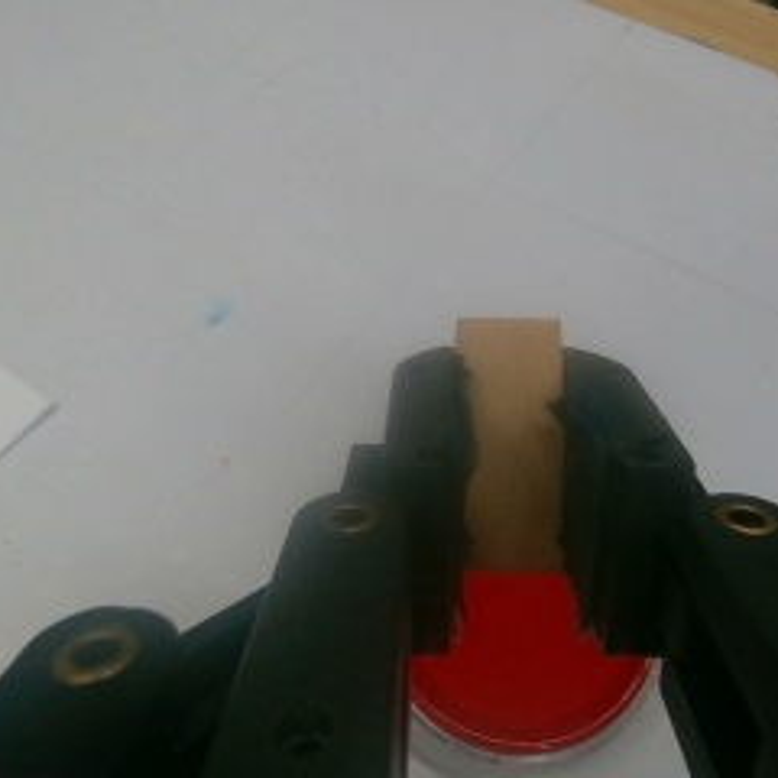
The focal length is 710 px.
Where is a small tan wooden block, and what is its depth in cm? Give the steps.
Location: (510, 348)
Endpoints: (510, 319), (510, 568)
Apparent span = 568 - 319 = 249 px
Real span ≈ 3.5 cm
Distance = focal length * real span / apparent span = 710 * 3.5 / 249 = 10.0 cm
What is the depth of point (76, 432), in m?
0.226
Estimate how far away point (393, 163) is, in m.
0.302
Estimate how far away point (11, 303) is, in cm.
25.3
